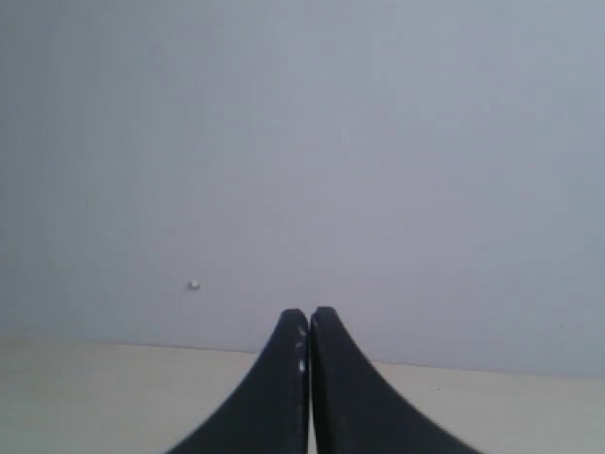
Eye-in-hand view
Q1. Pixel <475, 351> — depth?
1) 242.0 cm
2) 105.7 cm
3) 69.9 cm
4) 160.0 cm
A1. 3

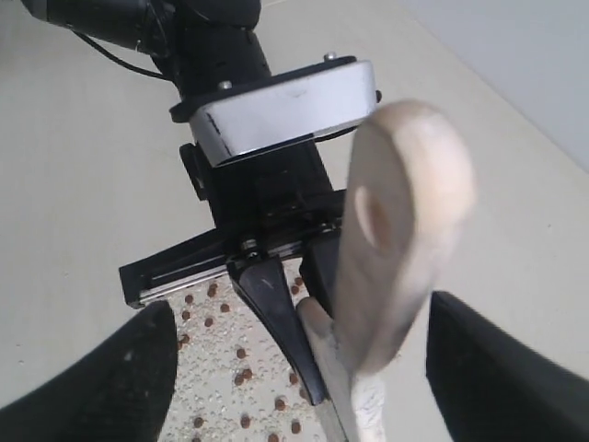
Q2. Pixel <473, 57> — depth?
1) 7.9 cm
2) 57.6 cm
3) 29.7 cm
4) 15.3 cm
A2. 2

